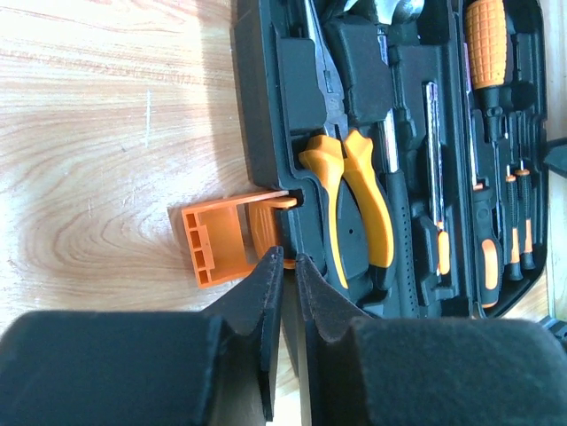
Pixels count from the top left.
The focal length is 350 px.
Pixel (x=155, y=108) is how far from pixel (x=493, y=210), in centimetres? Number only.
27
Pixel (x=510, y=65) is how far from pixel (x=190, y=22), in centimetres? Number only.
26
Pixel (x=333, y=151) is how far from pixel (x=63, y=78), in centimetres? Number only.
11
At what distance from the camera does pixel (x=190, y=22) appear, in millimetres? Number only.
150
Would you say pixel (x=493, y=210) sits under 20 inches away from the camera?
yep
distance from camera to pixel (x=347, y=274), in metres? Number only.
0.19
